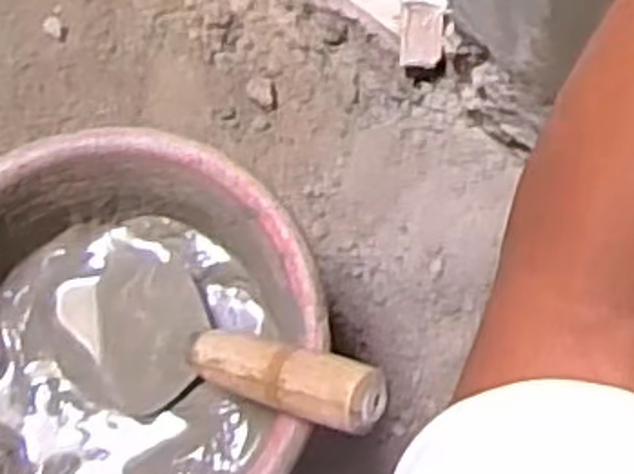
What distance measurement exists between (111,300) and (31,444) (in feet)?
0.320

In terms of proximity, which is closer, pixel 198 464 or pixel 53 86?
pixel 198 464

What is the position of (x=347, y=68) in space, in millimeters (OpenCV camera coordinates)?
(23, -126, 780)

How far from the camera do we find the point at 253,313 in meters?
0.638

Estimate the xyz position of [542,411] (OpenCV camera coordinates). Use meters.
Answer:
(0.056, 0.043, 0.256)

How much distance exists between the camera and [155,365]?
617mm

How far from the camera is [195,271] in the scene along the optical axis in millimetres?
640

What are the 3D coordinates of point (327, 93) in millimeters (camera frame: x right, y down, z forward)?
(8, -107, 780)

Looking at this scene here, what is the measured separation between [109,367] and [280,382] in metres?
0.167

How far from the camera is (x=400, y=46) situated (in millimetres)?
752

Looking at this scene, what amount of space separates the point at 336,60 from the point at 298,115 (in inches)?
1.97

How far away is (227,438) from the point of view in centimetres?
60.7

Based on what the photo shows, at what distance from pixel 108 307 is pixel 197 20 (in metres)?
0.266

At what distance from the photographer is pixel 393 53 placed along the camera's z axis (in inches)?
30.23

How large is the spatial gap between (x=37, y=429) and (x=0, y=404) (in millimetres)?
27

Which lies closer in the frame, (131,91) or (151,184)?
(151,184)

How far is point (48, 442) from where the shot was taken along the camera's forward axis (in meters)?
0.613

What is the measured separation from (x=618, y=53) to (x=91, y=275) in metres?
0.463

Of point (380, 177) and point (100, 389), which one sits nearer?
point (100, 389)

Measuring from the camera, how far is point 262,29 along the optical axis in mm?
791

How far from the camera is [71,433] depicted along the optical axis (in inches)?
24.19
